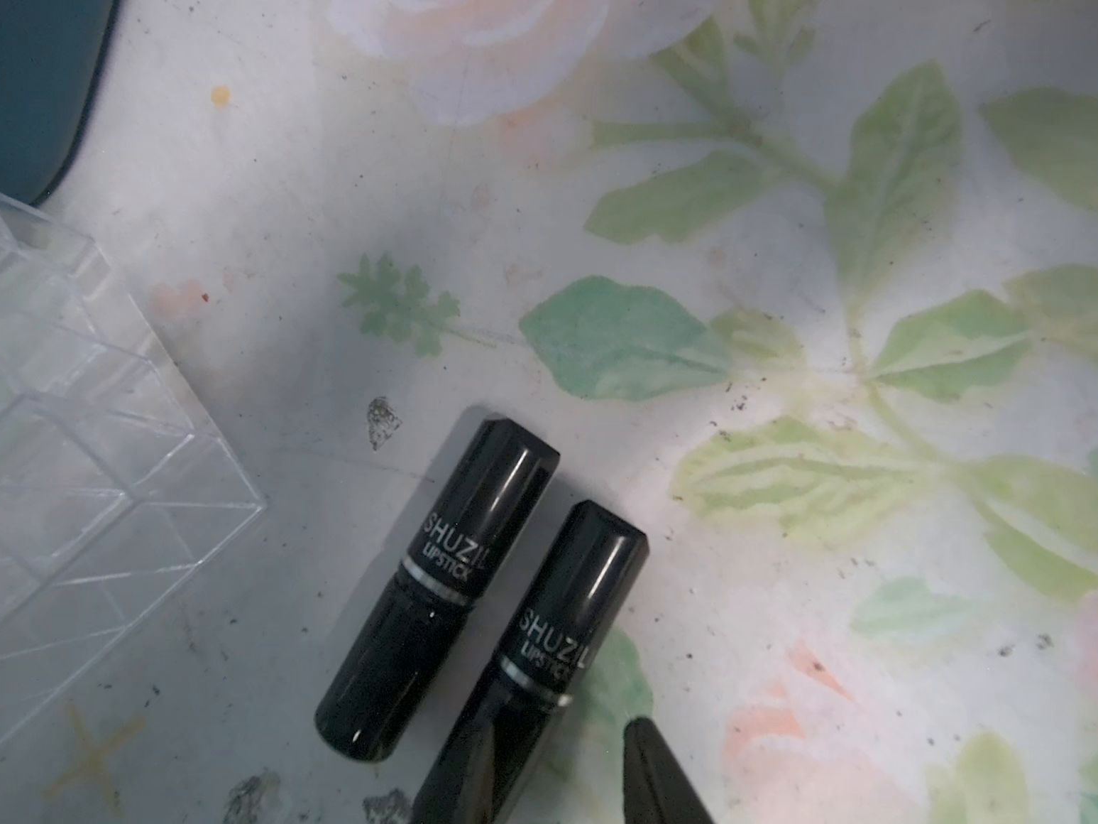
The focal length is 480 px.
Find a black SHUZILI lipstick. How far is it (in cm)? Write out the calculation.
Position in the image: (472, 525)
Endpoints: (397, 569), (469, 612)
Size in the image = sqrt((469 - 397)**2 + (612 - 569)**2) = 84 px
Actual size ~ 1.9 cm
Distance = focal length * actual size / size in the image = 480 * 1.9 / 84 = 10.9 cm
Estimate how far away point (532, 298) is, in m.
0.13
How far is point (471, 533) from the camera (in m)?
0.11
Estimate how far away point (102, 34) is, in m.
0.14
